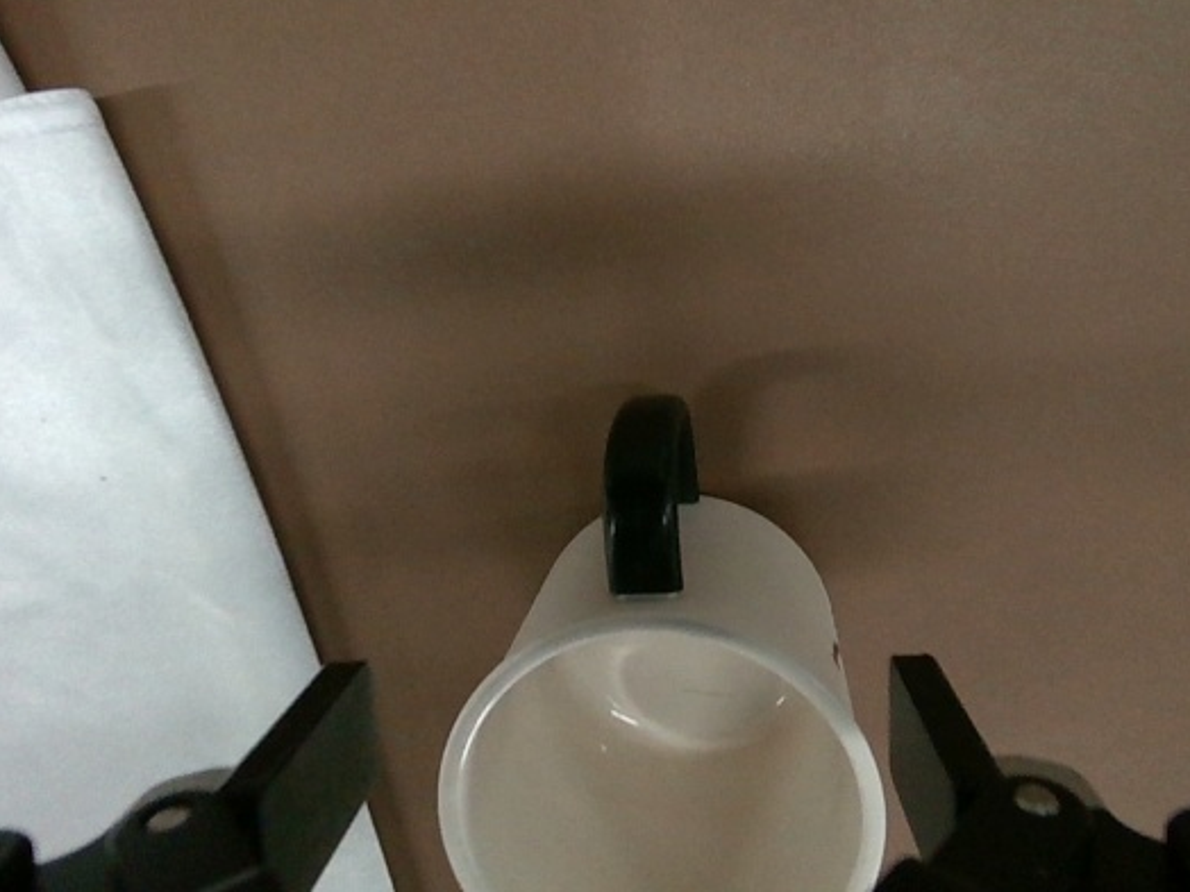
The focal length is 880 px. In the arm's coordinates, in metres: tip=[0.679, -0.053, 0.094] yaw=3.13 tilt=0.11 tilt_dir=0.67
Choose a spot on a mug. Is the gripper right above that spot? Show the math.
Mug: at (664, 738)
Where the gripper would land: (644, 625)
Gap right in the image ≈ -0.005 m, ignoring height (the point only appears right of the landing spot because of the viewpoint)
Gap up in the image ≈ -0.080 m
Image right, in the arm's axes = (cos(yaw), sin(yaw)) = (cos(3.13), sin(3.13)) = (-1.000, 0.012)
Image up, in the arm's axes = (-sin(yaw), cos(yaw)) = (-0.012, -1.000)
Move = gap right · image right + gap up · image up = -0.005 · (-1.000, 0.012) + (-0.080) · (-0.012, -1.000) = (0.006, 0.080) m
Goal = tip + move = (0.679, -0.053) + (0.006, 0.080) = (0.685, 0.027) m
Distance to move = √(0.006² + 0.080²) = 0.080 m
Lined up (within 0.02 m)? 0.080 ≥ 0.02, so no
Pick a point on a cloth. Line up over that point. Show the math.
Cloth: at (132, 636)
Where the gripper would land: (644, 625)
Gap right in the image ≈ -0.175 m
Gap up in the image ≈ -0.051 m
Image right, in the arm's axes = (cos(yaw), sin(yaw)) = (cos(3.13), sin(3.13)) = (-1.000, 0.012)
Image up, in the arm's axes = (-sin(yaw), cos(yaw)) = (-0.012, -1.000)
Move = gap right · image right + gap up · image up = -0.175 · (-1.000, 0.012) + (-0.051) · (-0.012, -1.000) = (0.176, 0.049) m
Goal = tip + move = (0.679, -0.053) + (0.176, 0.049) = (0.855, -0.004) m
Distance to move = √(0.176² + 0.049²) = 0.183 m
Lined up before moving (within 0.02 m)? 0.183 ≥ 0.02, so no
